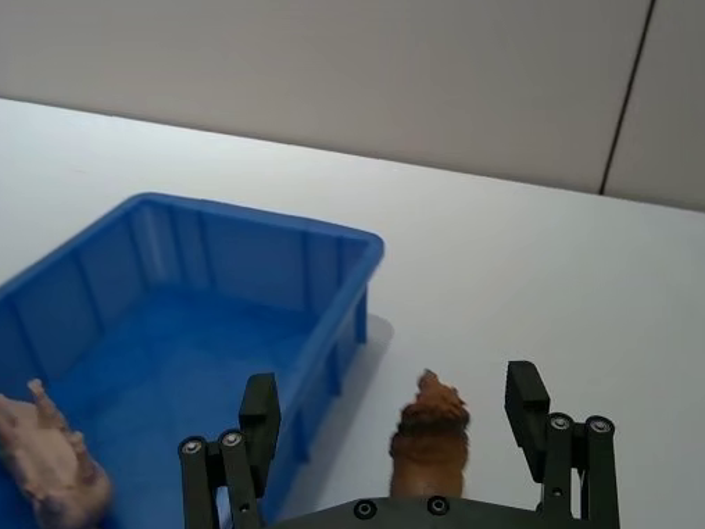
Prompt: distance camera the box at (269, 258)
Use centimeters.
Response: 36.3 centimeters

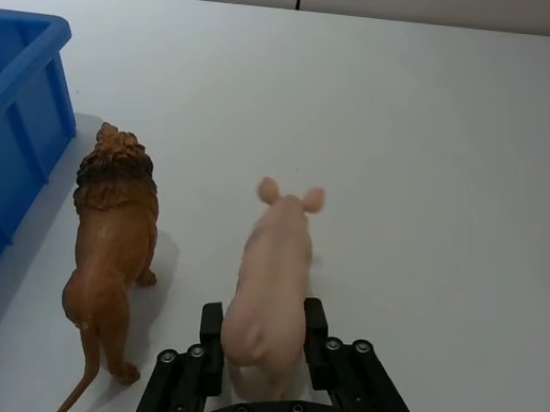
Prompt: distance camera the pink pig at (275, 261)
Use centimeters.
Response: 16.3 centimeters

